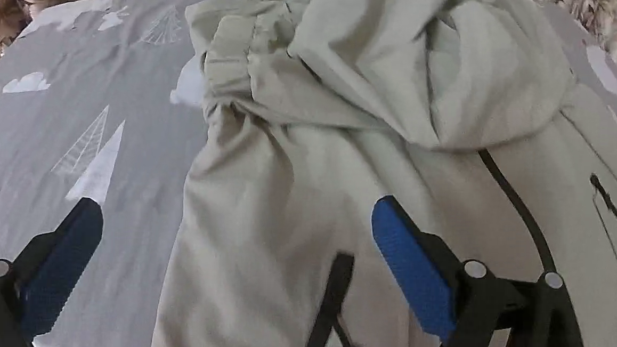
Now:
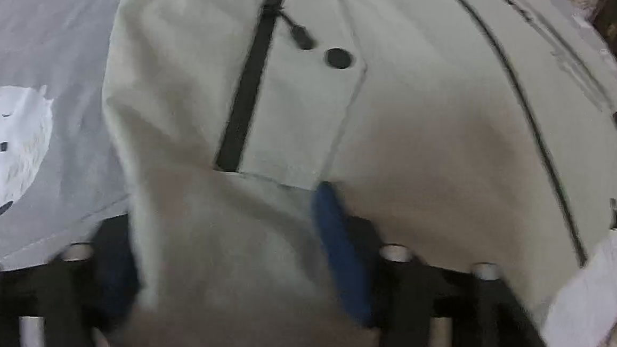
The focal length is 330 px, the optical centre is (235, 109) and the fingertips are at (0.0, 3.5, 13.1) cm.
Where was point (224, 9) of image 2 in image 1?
[277, 323]
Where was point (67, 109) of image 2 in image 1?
out of view
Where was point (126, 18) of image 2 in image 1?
[167, 330]
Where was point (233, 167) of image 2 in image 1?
out of view
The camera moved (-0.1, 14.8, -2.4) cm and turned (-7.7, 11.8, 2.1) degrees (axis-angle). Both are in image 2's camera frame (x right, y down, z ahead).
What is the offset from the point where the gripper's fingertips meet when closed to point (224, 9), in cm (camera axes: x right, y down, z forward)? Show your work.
Same point in image 1: (277, 323)
Lens distortion: too large to triangulate
Depth by eye ≈ 19.0 cm
Right of the camera ≈ -0.7 cm
Down from the camera ≈ -6.0 cm
From the fingertips = (right, down, depth) − fingertips = (-0.7, -6.0, 19.0) − (0.0, 3.5, 13.1) = (-0.7, -9.5, 5.9) cm
Is that point where the fingertips would close? no
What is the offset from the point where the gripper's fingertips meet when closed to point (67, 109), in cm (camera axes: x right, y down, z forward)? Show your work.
Same point in image 1: out of view, so can't triangulate
Depth by eye ≈ 14.9 cm
Right of the camera ≈ -8.3 cm
Down from the camera ≈ 0.0 cm
From the fingertips = (right, down, depth) − fingertips = (-8.3, 0.0, 14.9) − (0.0, 3.5, 13.1) = (-8.3, -3.5, 1.8) cm
Is that point where the fingertips would close? no
